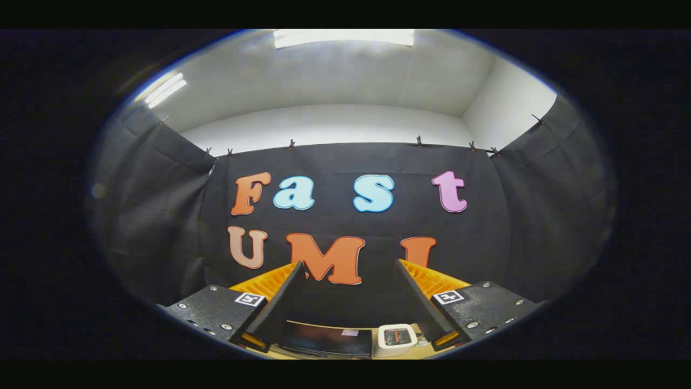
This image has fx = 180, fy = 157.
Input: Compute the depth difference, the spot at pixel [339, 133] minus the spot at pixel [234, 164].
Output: 4.1 feet.
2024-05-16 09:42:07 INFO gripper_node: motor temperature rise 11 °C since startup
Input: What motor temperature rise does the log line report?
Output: 11 °C
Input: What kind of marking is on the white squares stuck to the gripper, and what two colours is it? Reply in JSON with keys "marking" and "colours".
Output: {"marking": "square fiducial tag pattern", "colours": ["black", "white"]}
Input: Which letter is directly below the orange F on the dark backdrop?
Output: The letter U
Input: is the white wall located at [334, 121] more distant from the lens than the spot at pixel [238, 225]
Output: Yes.
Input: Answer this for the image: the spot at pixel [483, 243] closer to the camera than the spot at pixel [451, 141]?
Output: Yes.
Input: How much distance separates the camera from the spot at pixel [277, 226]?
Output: 2.8 feet.
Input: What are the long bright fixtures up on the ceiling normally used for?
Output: Lighting the room
